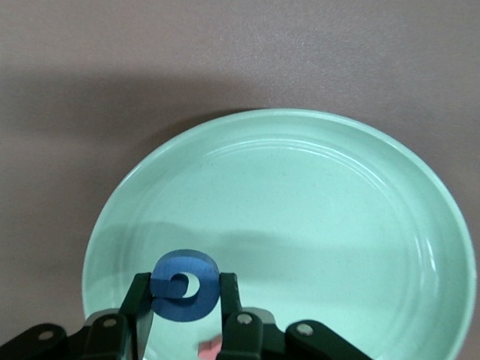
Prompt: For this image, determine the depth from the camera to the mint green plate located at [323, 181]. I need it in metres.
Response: 0.184 metres.

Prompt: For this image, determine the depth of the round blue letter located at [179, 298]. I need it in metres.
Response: 0.153 metres.

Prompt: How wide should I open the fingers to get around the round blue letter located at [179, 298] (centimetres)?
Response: 3.0 centimetres.

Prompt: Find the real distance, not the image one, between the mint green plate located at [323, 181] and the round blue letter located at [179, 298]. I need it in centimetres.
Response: 9.4 centimetres.

